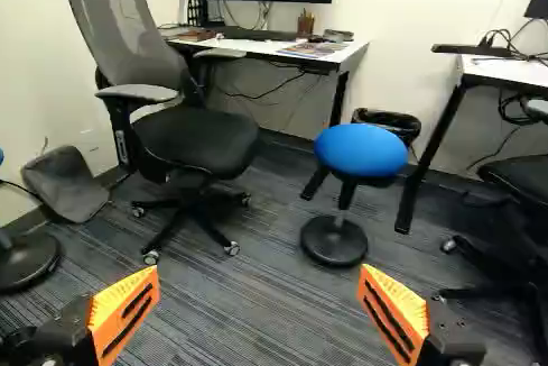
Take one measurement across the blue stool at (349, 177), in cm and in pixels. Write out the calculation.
Real span ~ 60.1 cm
Edge pixels: (314, 258), (372, 126)
Span in the image = sqrt((372 - 314)**2 + (258 - 126)**2) = 144 px
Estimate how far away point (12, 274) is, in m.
1.108
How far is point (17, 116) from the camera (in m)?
1.234
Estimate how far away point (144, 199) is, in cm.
163.3
